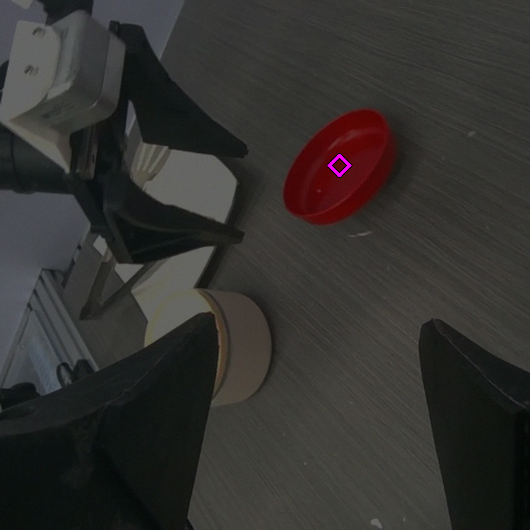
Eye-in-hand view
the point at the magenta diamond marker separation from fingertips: 12 inches
